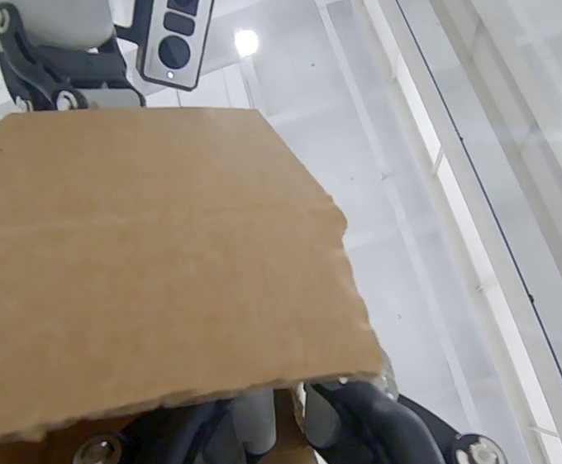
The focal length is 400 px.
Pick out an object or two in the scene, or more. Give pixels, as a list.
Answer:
- carton [63, 279]

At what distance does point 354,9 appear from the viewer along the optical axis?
6.11m

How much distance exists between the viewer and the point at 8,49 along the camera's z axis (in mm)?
133

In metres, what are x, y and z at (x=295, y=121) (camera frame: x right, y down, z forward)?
(0.231, -1.735, 6.371)

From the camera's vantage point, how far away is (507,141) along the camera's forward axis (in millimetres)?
4625

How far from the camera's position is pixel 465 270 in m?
4.83

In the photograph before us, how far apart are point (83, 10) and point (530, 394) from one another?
202.88 inches

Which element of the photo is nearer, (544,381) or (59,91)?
(59,91)

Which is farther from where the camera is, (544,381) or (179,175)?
(544,381)

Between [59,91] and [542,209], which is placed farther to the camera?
[542,209]

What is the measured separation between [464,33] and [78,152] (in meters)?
5.94

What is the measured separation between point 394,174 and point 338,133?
1123 mm

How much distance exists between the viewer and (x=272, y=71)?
6.61m

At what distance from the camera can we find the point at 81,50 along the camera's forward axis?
14.9 centimetres

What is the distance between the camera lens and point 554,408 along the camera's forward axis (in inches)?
149.85

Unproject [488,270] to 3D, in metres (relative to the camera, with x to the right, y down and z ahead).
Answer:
(2.331, 0.424, 4.366)

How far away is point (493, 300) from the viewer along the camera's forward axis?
4.40m

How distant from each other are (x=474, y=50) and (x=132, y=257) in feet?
19.11
